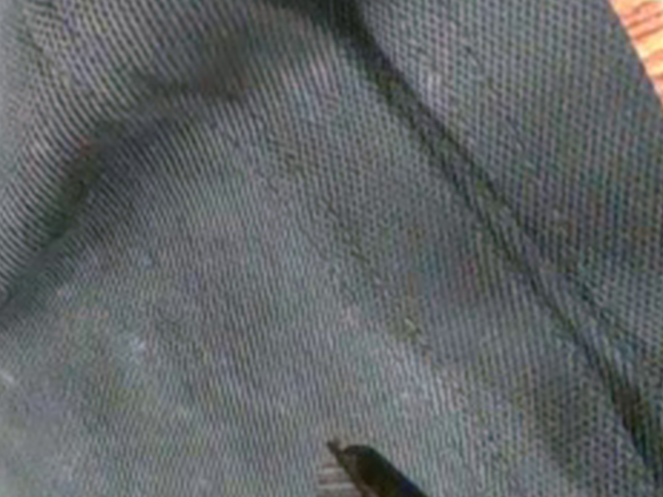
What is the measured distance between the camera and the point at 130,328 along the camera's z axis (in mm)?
138

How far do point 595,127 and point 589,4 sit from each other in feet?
0.045

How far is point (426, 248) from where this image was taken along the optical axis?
0.397 feet

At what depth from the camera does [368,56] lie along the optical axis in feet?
0.374

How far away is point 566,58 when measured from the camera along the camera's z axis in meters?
0.108

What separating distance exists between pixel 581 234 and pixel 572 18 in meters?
0.025

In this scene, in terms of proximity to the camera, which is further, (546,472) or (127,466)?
(127,466)

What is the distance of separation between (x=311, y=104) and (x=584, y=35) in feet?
0.106

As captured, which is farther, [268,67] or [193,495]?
[193,495]

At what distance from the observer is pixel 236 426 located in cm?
14.0

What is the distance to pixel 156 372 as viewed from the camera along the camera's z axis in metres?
0.140

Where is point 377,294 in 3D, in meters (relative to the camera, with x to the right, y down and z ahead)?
(0.005, 0.006, 0.125)

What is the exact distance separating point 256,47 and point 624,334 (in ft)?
0.179

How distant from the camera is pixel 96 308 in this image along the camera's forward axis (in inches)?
5.46

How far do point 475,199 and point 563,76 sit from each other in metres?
0.018

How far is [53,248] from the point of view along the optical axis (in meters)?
0.135

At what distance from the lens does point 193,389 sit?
140mm

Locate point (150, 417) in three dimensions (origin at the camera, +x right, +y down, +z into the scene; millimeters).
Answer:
(-28, 26, 144)

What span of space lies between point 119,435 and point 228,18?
70 mm

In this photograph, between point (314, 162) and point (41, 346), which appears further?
point (41, 346)

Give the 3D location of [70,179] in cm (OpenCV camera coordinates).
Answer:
(-3.6, -0.9, 12.6)
